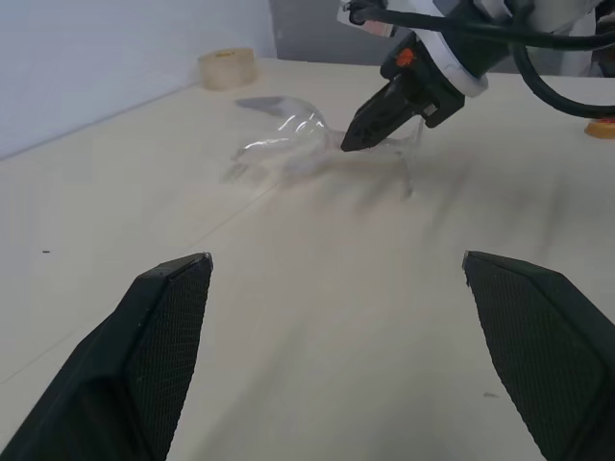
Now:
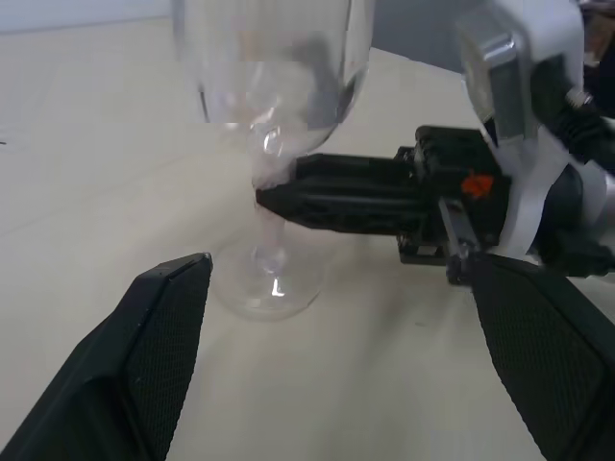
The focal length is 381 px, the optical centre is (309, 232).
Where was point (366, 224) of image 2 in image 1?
moved
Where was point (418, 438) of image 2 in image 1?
out of view
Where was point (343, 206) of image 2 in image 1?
moved
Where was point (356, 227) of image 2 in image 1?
moved
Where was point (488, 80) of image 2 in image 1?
moved
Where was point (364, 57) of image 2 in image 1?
moved
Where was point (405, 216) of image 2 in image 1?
moved
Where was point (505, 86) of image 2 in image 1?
moved
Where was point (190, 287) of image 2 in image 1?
on the gripper
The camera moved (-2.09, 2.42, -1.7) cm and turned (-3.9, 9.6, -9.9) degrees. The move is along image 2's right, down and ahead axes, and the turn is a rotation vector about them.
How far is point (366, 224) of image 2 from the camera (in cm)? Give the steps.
Match in image 1: it moved, so can't triangulate
Depth ≈ 15.6 cm
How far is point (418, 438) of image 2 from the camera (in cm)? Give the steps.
Match in image 1: out of view, so can't triangulate
Depth ≈ 16.2 cm
